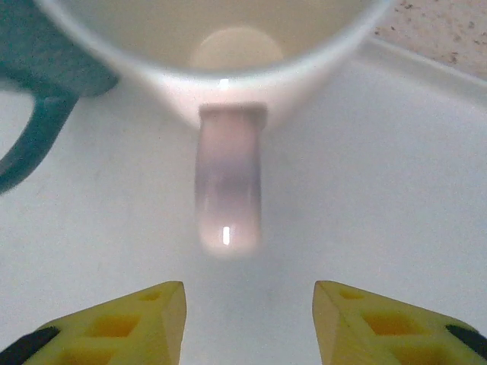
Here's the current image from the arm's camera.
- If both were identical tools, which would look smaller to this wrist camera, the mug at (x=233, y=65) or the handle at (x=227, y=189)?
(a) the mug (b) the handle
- a
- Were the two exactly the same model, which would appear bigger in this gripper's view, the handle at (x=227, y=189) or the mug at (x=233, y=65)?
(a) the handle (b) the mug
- a
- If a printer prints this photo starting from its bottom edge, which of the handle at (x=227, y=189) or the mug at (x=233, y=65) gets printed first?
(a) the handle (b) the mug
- a
